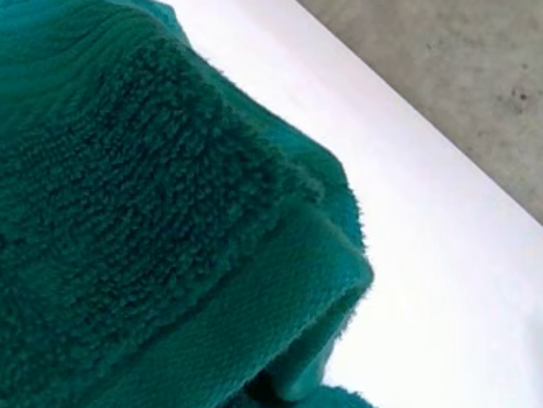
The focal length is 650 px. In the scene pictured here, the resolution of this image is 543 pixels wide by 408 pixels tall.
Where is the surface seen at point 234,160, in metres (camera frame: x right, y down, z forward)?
(-0.007, -0.008, 0.119)

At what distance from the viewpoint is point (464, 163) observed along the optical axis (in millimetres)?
675

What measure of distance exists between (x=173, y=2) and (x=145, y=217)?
39.9cm

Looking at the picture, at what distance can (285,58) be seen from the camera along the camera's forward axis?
553mm

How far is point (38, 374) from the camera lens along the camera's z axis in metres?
0.103

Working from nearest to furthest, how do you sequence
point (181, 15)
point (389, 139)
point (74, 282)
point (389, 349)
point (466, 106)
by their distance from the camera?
point (74, 282)
point (389, 349)
point (181, 15)
point (389, 139)
point (466, 106)

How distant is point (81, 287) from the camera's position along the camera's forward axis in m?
0.112

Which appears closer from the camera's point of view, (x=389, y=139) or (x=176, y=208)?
(x=176, y=208)

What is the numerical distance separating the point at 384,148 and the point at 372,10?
0.797 ft

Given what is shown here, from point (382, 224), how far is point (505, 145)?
31.4cm

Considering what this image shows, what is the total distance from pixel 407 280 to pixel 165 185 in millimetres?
291

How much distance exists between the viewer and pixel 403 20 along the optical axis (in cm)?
70.6

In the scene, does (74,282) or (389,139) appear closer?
(74,282)

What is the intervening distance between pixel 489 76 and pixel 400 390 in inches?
17.97

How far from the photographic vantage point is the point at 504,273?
50.3 cm

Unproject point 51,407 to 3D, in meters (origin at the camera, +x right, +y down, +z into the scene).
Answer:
(-0.036, 0.033, 0.103)

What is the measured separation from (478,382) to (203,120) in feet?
0.935

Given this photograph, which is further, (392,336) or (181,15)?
(181,15)

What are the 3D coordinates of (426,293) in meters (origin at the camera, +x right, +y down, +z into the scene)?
(0.088, 0.052, 0.396)

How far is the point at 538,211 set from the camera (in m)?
0.683

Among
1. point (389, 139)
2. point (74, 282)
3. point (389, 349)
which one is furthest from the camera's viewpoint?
point (389, 139)

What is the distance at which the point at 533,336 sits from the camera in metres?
0.448

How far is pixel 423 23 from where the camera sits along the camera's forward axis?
69.8 cm
